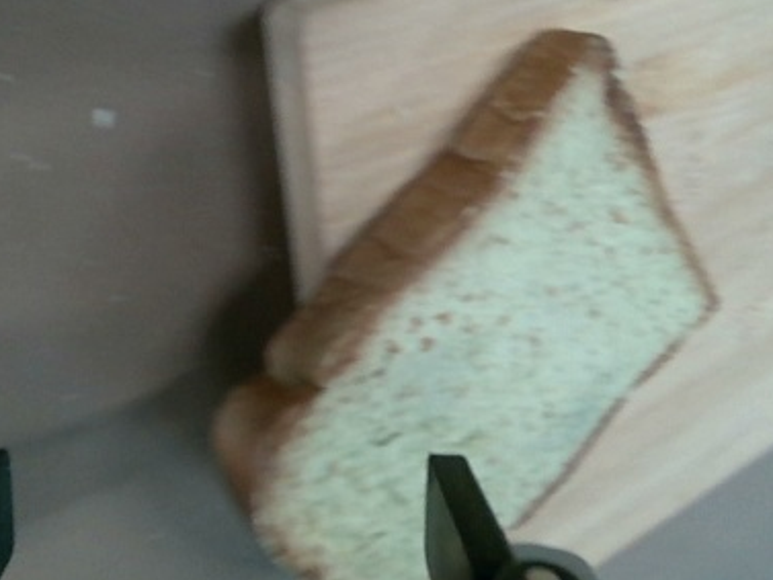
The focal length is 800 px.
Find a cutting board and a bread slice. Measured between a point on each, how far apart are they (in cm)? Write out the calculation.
Cutting board: at (716, 3), depth ≈ 22.9 cm
Bread slice: at (489, 320), depth ≈ 19.7 cm
Gap in the image plane ≈ 11.5 cm
Depth gap = 22.9 − 19.7 = 3.2 cm
Straight-line distance = √(gap in the image plane² + depth gap²) = √(11.5² + 3.2²) = 11.9 cm
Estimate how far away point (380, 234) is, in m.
0.191
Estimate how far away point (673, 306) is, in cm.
23.5
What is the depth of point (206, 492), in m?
0.218
